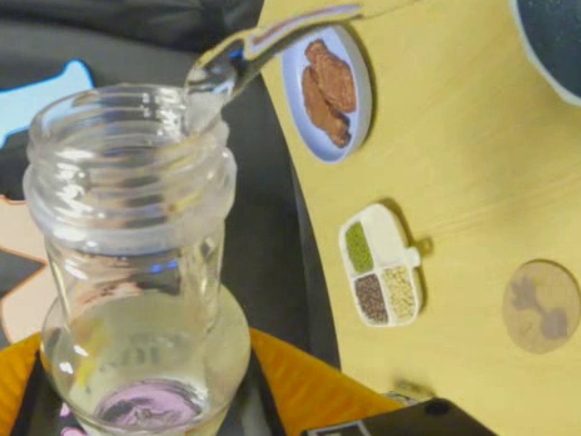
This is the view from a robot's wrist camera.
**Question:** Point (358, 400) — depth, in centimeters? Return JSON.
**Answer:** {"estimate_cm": 10.6}

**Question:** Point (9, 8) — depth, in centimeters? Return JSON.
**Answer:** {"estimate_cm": 65.0}

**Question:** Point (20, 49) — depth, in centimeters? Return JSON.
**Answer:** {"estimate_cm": 68.2}

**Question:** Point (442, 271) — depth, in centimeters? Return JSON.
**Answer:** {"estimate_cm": 39.0}

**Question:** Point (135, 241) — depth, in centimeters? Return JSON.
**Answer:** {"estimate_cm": 7.5}

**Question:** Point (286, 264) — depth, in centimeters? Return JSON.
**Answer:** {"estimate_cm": 82.1}

